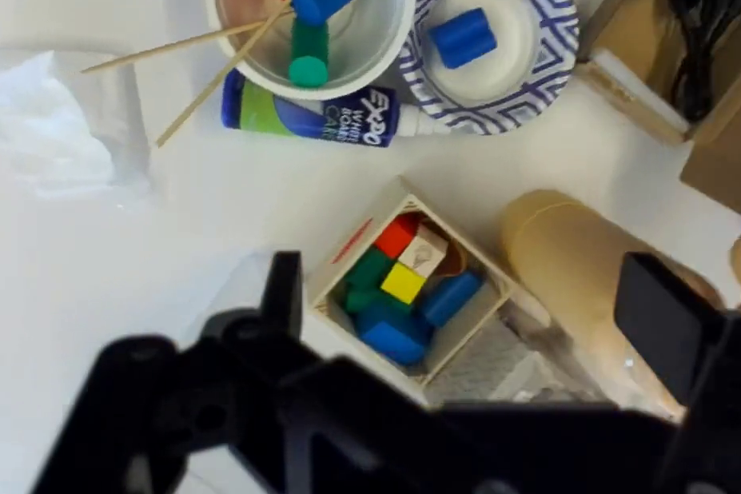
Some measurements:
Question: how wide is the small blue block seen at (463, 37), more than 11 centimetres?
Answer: No.

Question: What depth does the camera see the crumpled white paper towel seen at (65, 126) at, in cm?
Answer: 49.4 centimetres.

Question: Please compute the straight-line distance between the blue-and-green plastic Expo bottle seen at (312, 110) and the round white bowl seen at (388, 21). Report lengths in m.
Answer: 0.092 metres.

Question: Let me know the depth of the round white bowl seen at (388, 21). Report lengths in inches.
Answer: 18.3 inches.

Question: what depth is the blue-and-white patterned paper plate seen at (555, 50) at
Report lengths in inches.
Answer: 19.8 inches.

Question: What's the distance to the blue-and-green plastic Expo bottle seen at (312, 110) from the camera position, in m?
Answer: 0.475 metres.

